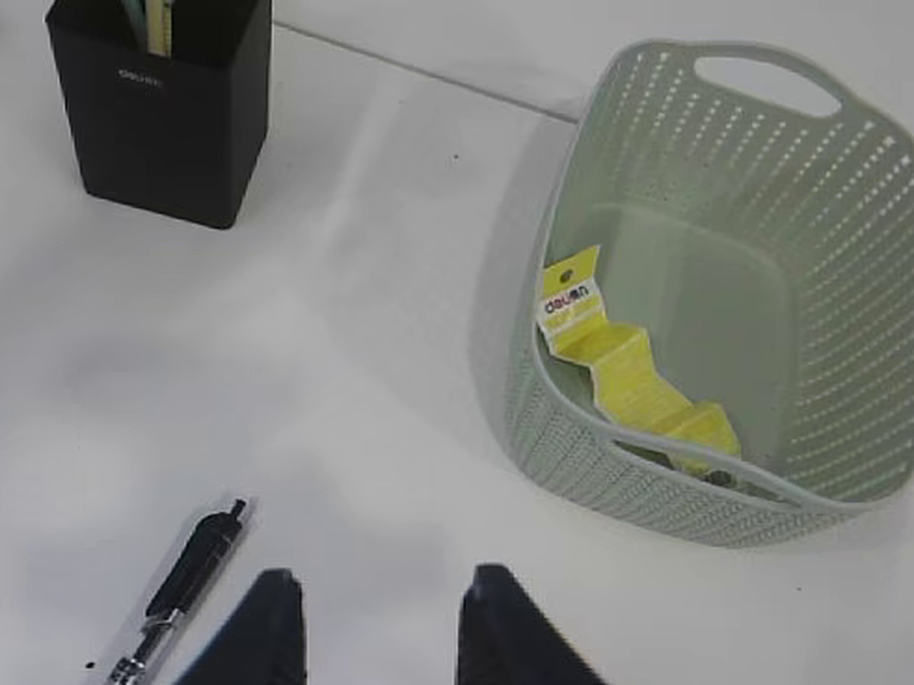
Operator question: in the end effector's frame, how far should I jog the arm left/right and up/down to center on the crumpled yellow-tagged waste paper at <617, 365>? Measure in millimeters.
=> You'd move 115 millimeters to the right and 85 millimeters down.
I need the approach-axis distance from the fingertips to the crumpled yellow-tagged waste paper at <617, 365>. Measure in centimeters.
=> Around 28.8 centimeters forward.
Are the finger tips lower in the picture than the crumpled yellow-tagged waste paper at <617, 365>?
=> Yes.
